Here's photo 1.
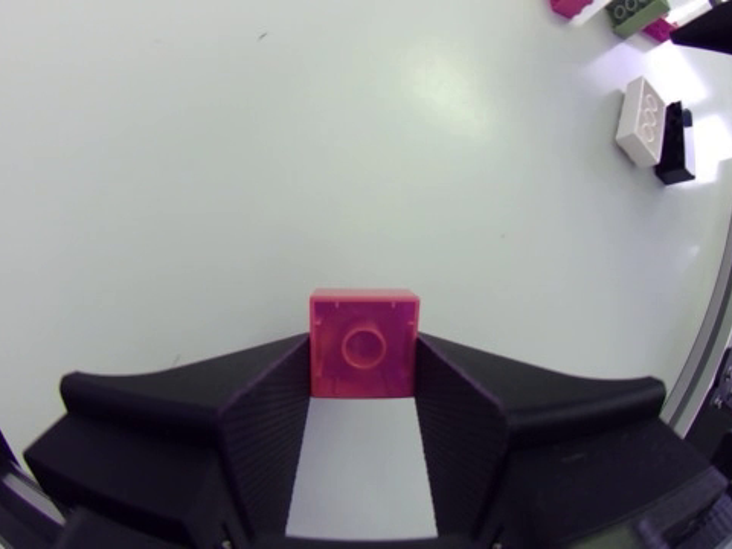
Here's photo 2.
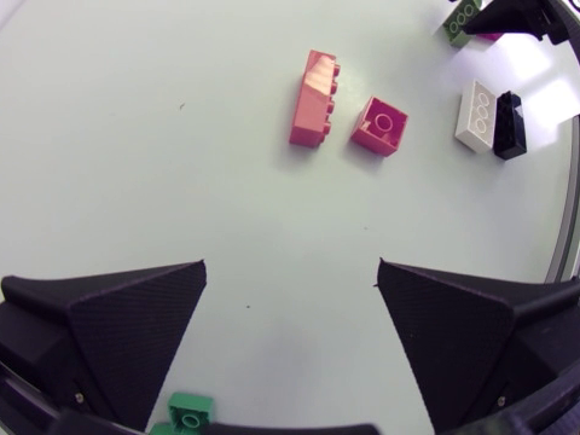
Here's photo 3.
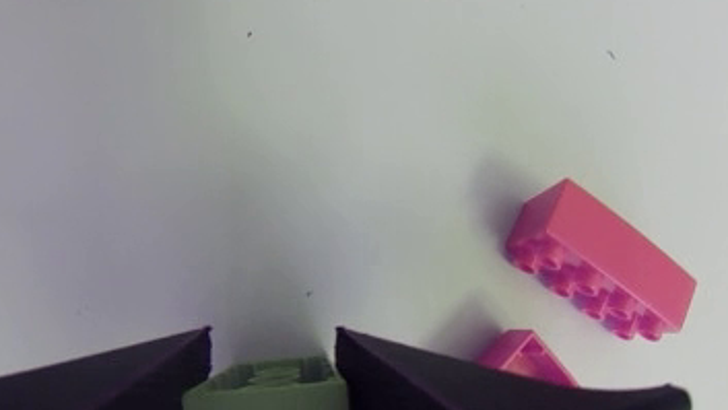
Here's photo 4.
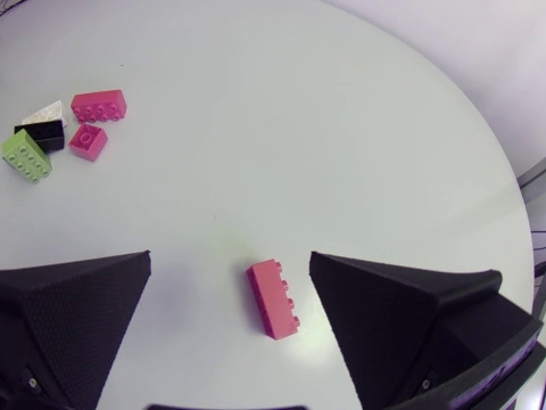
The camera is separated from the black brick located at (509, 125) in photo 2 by 18.4cm.
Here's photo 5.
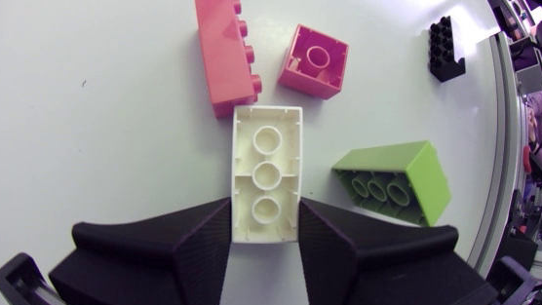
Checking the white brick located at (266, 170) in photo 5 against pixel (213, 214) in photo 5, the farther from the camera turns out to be the white brick located at (266, 170) in photo 5.
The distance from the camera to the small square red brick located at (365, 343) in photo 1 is 10.4cm.
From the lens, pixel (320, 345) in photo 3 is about 14.3cm away.
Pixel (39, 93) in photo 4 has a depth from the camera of 23.7cm.
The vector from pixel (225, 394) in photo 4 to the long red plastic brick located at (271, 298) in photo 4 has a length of 10.0cm.
